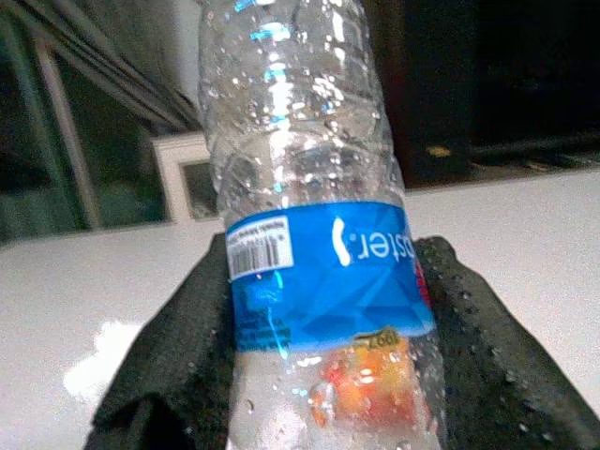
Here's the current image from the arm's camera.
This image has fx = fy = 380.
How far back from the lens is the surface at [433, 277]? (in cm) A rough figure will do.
About 8 cm.
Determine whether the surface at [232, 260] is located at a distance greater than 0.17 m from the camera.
No.
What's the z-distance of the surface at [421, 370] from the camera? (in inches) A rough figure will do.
About 3 in.
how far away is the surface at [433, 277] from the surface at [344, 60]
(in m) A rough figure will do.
About 0.05 m.
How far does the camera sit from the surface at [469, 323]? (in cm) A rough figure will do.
About 7 cm.
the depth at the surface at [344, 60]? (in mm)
About 90 mm.
